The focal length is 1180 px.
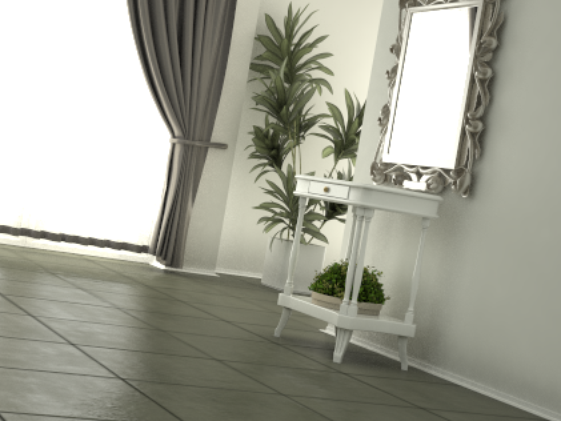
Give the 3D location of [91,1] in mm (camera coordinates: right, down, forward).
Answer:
(-1303, -1444, 8026)

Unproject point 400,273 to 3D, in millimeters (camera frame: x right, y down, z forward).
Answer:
(578, 308, 5882)

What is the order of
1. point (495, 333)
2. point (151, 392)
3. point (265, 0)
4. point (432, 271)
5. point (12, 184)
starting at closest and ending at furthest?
1. point (151, 392)
2. point (495, 333)
3. point (432, 271)
4. point (12, 184)
5. point (265, 0)

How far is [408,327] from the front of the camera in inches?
214

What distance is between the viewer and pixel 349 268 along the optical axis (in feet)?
17.5

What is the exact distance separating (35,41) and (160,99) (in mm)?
950

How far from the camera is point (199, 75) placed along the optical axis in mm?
8262

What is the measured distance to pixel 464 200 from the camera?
5512 mm

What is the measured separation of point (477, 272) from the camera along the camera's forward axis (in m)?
5.35

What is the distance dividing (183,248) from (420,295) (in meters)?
2.99

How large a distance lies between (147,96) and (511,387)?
4022 mm

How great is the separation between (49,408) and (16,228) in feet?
15.7

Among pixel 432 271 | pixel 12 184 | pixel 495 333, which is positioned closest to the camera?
pixel 495 333

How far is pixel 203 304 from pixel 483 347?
75.8 inches

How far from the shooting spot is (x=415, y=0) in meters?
6.04

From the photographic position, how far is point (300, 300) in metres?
5.68

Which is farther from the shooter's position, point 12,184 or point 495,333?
point 12,184

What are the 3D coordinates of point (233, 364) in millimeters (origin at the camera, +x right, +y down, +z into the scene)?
(-187, 613, 4711)

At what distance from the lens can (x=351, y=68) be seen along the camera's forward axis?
9426 mm

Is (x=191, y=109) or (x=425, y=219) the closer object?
(x=425, y=219)

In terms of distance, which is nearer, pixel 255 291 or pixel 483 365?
pixel 483 365

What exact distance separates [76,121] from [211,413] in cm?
471

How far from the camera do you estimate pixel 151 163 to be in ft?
27.3
